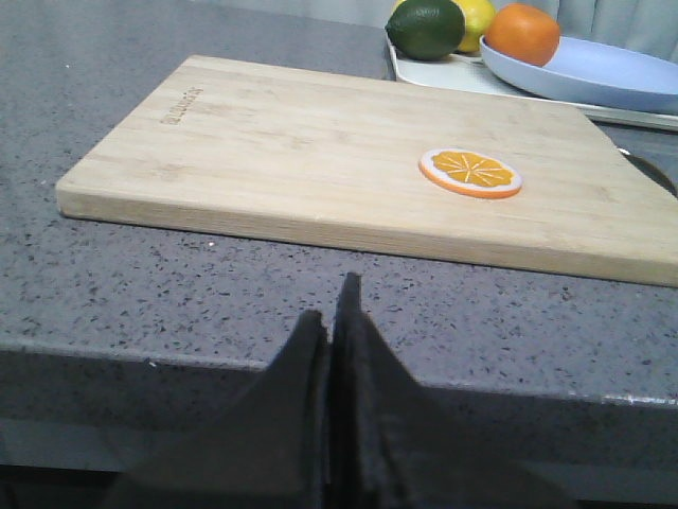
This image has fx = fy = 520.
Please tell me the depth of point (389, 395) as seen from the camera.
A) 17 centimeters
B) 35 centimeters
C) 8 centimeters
C
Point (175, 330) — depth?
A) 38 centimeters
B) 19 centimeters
B
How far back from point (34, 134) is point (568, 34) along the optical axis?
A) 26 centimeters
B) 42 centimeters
B
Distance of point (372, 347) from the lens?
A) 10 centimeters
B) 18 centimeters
A
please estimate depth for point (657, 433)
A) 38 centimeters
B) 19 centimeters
B
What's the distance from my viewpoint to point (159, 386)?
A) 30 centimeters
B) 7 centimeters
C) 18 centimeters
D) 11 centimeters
C
